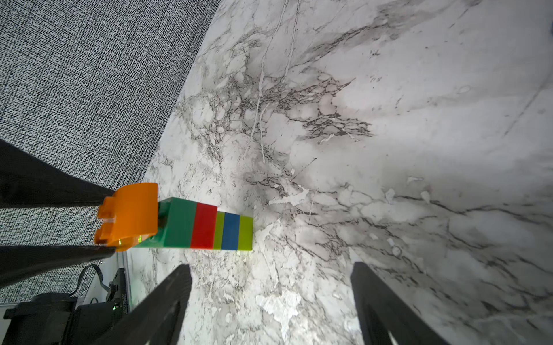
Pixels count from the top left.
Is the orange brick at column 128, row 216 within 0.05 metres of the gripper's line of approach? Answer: No.
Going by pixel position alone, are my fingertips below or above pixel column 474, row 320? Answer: Above.
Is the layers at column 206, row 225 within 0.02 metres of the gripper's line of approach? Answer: No.
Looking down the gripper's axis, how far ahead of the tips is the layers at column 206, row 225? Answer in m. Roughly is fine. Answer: 0.05 metres.
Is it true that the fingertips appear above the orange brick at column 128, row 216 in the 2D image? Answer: No.
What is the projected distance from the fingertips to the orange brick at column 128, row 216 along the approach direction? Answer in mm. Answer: 30 millimetres.
